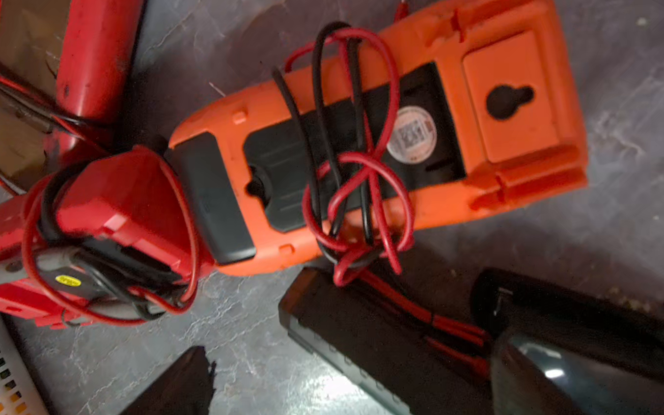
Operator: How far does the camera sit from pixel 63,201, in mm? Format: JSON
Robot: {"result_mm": 152}
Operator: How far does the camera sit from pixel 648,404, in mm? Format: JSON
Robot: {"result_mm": 119}
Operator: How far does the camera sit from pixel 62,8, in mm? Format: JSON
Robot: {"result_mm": 179}
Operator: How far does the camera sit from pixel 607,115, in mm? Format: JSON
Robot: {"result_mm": 134}
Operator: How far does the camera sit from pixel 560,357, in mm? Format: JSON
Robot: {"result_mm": 122}
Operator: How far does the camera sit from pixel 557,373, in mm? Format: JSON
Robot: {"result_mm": 124}
